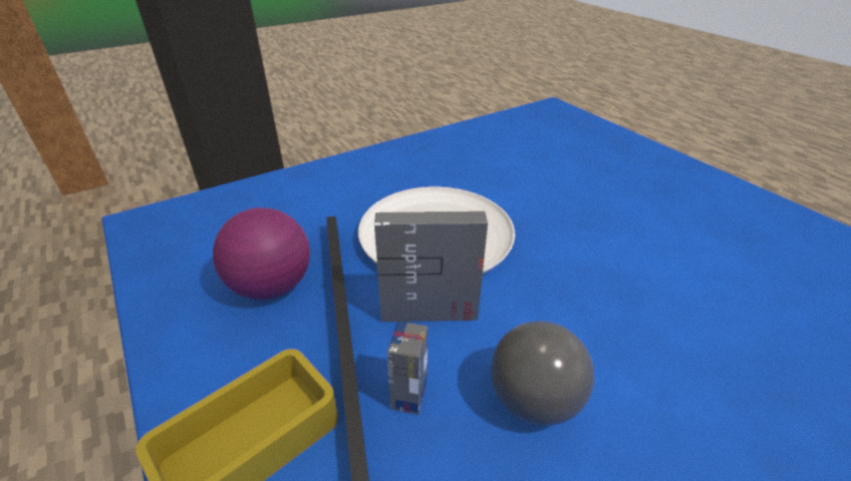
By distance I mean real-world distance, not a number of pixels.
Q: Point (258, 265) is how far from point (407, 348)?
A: 126 mm
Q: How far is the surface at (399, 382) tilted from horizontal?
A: 90 deg
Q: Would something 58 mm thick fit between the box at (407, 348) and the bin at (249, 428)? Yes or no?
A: No
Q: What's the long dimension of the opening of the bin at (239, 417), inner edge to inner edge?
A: 84 mm
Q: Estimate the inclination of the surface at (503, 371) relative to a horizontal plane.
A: 65 deg
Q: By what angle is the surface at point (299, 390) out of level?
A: 0 deg
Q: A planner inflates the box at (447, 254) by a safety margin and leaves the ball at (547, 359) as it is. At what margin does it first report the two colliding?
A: 42 mm
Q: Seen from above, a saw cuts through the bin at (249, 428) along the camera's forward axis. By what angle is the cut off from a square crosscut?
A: 43 deg
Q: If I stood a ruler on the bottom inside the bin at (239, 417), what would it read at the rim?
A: 21 mm
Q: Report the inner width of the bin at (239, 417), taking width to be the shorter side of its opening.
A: 39 mm
